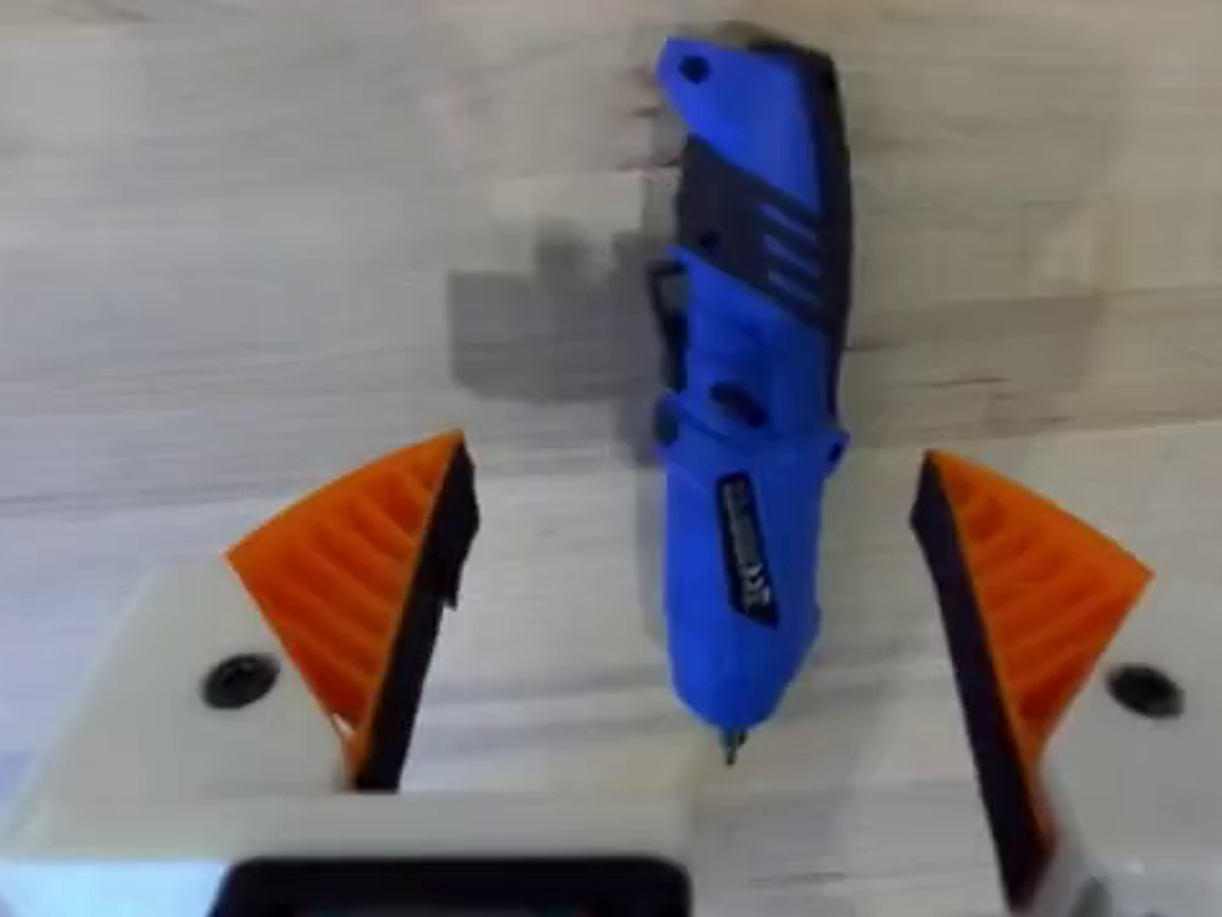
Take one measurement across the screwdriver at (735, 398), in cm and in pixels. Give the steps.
True size ≈ 4.9 cm
Endpoints: (662, 396), (835, 401)
Size in the image = √((835 − 662)² + (401 − 396)²) = 173 px
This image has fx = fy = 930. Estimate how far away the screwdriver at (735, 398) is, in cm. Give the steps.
Distance from the camera = focal length × true size ÷ size in the image = 930 × 4.9 ÷ 173 = 26.3 cm
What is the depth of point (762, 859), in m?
0.368
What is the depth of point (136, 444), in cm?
28.9
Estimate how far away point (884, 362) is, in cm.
29.2
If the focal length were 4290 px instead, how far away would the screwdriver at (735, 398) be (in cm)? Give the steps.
Distance from the camera = focal length × true size ÷ size in the image = 4290 × 4.9 ÷ 173 = 121.5 cm
